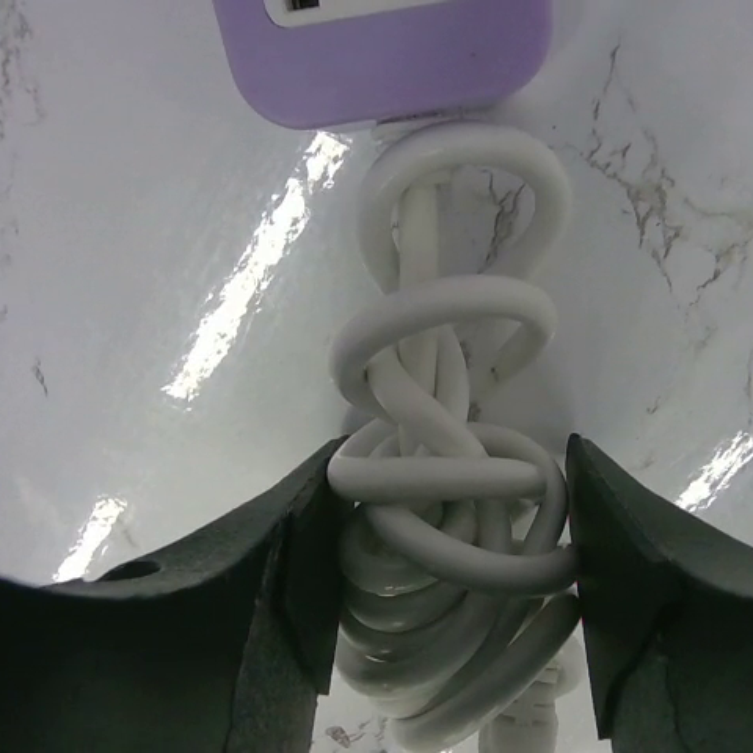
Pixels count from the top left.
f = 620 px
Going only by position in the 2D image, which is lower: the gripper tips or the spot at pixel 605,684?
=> The spot at pixel 605,684 is lower in the 2D image.
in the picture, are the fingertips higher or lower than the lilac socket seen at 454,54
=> The fingertips are lower in the picture.
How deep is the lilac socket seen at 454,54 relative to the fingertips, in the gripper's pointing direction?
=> It's 2 centimeters.
